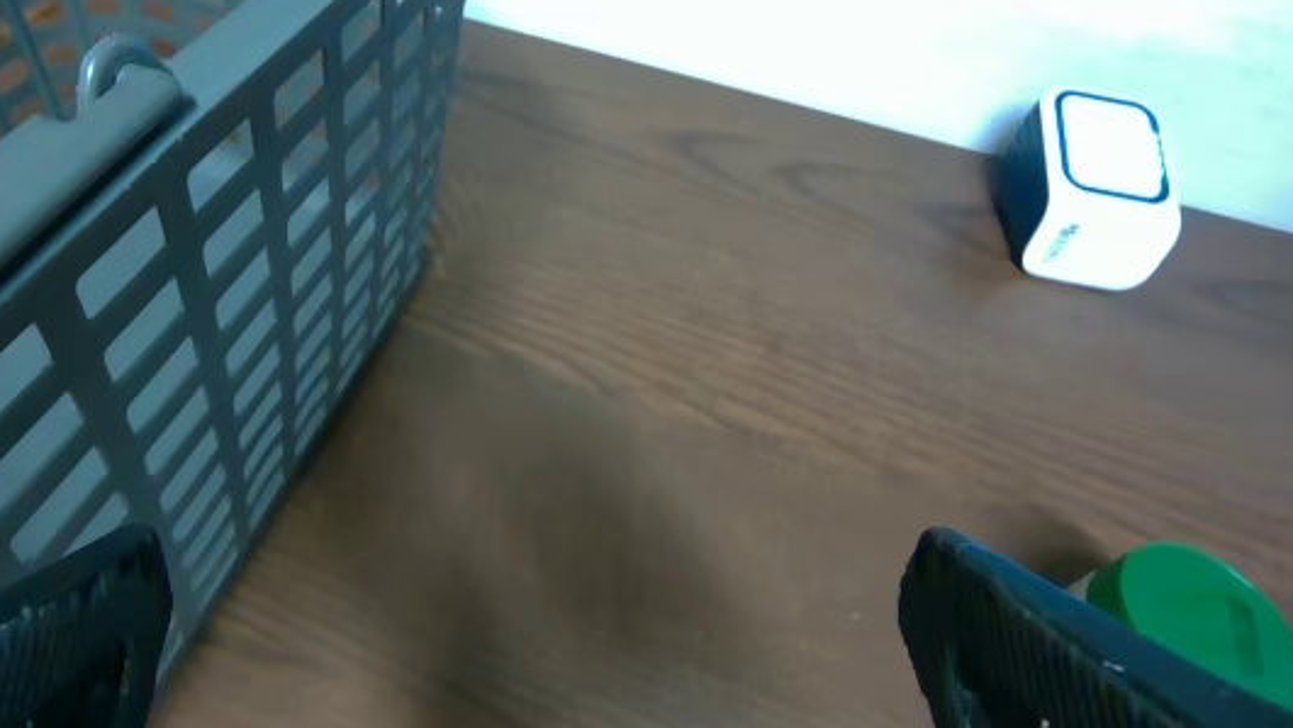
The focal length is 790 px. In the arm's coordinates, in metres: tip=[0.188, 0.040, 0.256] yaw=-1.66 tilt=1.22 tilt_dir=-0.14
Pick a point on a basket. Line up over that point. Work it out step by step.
Basket: pixel (62, 371)
Going straight down, the gripper lands: below the picture
Offset right in the picture ≈ -0.088 m
Offset up in the picture ≈ 0.054 m
Picture right, in the arm's axes = (cos(yaw), sin(yaw)) = (cos(-1.66), sin(-1.66)) = (-0.089, -0.996)
Picture up, in the arm's axes = (-sin(yaw), cos(yaw)) = (0.996, -0.089)
Move = offset right × picture right + offset up × picture up = -0.088 × (-0.089, -0.996) + 0.054 × (0.996, -0.089) = (0.062, 0.083) m
New position = tip + move = (0.188, 0.040) + (0.062, 0.083) = (0.250, 0.123) m
Distance to move = √(0.062² + 0.083²) = 0.104 m
Lined up before moving (within 0.02 m)? 0.104 ≥ 0.02, so no
